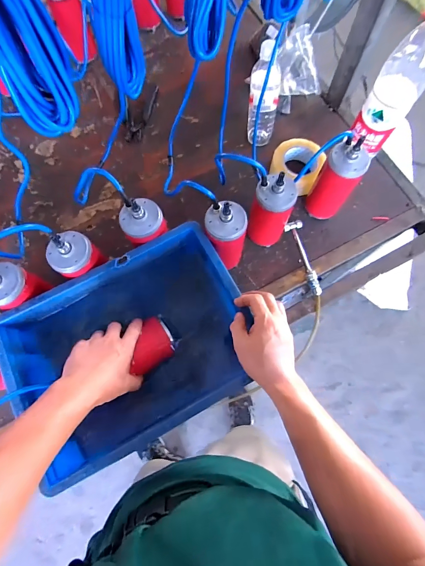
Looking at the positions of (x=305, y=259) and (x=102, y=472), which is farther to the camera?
(x=102, y=472)

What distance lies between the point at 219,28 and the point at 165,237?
311mm

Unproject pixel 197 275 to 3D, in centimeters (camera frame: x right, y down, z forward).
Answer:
(-3.0, -1.5, 58.8)

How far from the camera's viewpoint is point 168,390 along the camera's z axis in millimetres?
573

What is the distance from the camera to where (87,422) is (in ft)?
1.701

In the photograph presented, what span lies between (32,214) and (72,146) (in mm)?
210

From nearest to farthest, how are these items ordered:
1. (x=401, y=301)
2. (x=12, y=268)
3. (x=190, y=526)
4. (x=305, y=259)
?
(x=190, y=526), (x=12, y=268), (x=305, y=259), (x=401, y=301)

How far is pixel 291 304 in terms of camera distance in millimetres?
646

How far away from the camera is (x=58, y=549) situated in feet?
3.816

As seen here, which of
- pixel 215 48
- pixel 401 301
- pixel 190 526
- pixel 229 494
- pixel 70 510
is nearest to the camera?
pixel 190 526

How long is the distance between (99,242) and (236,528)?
1.975 feet

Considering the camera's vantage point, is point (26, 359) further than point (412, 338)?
No

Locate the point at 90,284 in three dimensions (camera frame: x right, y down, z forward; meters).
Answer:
(-0.222, 0.003, 0.535)

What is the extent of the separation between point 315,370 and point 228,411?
445 mm

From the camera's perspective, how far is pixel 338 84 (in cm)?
73.1

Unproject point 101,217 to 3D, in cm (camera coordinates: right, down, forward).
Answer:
(-26.5, -15.8, 70.6)

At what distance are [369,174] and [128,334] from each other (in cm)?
66.7

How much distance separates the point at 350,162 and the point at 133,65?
39.2 cm

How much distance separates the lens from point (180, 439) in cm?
126.2

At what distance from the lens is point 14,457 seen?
0.311 metres

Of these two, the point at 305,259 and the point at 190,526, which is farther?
the point at 305,259

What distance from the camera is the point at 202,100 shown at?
75.6 centimetres

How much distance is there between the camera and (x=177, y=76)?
79.6cm
